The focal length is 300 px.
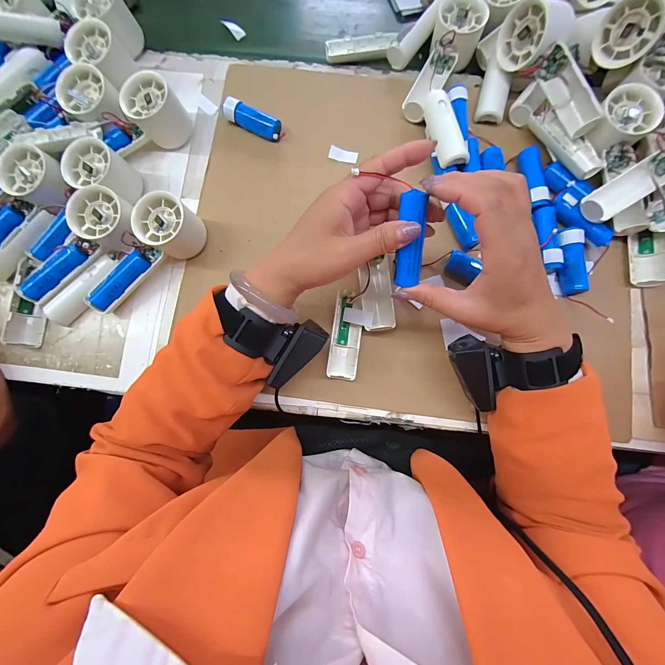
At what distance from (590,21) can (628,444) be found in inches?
17.98

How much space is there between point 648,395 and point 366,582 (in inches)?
13.67

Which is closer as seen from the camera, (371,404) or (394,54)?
(371,404)

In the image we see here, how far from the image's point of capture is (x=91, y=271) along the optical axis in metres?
0.341

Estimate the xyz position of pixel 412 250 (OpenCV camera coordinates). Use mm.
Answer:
(63, -65, 240)

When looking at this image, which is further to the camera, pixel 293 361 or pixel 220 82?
pixel 220 82

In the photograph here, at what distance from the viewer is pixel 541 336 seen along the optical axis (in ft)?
0.787

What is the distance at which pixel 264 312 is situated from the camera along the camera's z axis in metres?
0.253

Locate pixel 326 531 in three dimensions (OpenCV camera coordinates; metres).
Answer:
(-0.004, 0.154, 0.236)

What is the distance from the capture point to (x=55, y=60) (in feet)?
1.246

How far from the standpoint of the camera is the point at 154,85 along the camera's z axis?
0.342 m

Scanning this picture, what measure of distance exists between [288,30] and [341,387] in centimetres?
49.4

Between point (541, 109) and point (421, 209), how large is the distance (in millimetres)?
299

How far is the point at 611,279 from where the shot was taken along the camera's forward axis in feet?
1.153

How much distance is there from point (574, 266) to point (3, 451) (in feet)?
2.742

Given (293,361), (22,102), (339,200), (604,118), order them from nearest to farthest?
(339,200)
(293,361)
(604,118)
(22,102)

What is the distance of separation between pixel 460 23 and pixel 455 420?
0.466 m

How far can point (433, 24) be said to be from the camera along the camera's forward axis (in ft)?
1.208

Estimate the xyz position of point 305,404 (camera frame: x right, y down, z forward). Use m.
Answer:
(-0.029, 0.079, 0.333)

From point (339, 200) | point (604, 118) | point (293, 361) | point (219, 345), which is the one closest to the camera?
point (339, 200)

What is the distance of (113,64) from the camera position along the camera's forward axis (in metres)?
0.357

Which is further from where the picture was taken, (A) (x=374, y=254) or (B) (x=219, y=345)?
(B) (x=219, y=345)

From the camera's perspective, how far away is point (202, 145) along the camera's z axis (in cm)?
38.5
